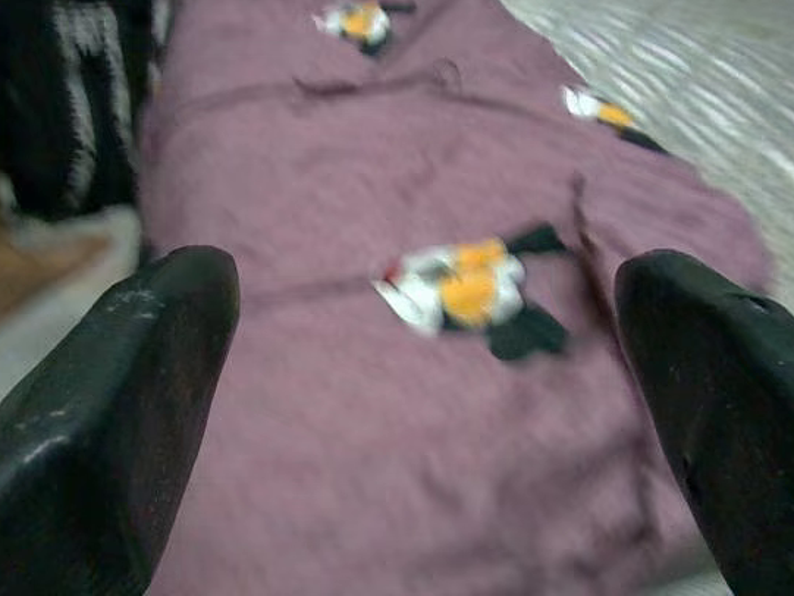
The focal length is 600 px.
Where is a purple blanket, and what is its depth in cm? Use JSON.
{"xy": [380, 460], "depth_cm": 29.0}
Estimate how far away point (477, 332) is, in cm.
35.9
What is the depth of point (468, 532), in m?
0.267
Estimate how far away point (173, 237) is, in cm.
44.8
